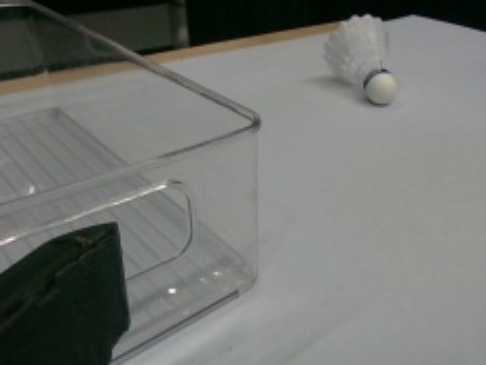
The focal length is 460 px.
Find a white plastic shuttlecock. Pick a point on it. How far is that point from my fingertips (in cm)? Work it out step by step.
Where the fingertips would meet: pixel (350, 252), depth ≈ 11.2 cm
White plastic shuttlecock: pixel (356, 47), depth ≈ 39.7 cm
Forward = object depth - fingertip depth = 39.7 - 11.2 = 28.5 cm
Right of the fingertips ≈ 3.3 cm
Down from the fingertips ≈ -16.1 cm
Total distance = sqrt(forward^2 + right^2 + down^2) = sqrt(28.5^2 + 3.3^2 + (-16.1)^2) = 32.9 cm
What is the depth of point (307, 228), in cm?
24.1
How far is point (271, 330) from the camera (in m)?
0.185
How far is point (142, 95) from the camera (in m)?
0.226
